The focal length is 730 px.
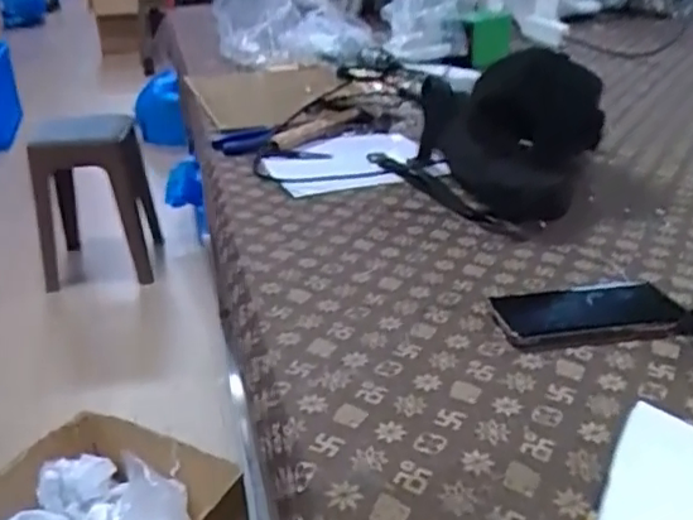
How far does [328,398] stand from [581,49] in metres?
1.57

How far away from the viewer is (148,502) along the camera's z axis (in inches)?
40.23

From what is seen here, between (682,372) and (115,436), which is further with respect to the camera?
(115,436)

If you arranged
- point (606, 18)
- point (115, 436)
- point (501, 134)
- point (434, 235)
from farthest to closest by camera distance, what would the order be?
1. point (606, 18)
2. point (115, 436)
3. point (501, 134)
4. point (434, 235)

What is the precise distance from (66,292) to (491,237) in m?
2.07

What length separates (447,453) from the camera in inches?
19.13

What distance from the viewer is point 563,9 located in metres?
2.13

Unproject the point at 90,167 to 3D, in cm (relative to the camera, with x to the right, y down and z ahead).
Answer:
(-84.2, -30.5, 238.6)

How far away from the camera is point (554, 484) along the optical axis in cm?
46.9

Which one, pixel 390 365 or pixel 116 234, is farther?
pixel 116 234

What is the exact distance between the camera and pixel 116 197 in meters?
2.56

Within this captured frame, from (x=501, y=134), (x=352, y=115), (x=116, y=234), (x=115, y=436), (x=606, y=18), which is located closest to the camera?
(x=501, y=134)

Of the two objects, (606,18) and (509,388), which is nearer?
(509,388)

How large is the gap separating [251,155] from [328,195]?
0.20m

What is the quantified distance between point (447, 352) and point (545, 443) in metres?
0.12

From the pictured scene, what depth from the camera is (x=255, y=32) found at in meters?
1.65

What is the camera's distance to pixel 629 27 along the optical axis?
206.2 centimetres

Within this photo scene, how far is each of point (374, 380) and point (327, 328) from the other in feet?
0.28

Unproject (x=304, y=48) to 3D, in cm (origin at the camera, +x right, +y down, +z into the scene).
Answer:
(-9.6, -48.6, 166.8)

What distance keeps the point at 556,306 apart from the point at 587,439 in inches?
6.84

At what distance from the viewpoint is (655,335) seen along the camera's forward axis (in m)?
0.62

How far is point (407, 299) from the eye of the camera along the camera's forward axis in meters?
0.69

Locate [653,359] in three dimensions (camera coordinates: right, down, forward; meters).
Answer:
(0.248, 0.080, 0.587)
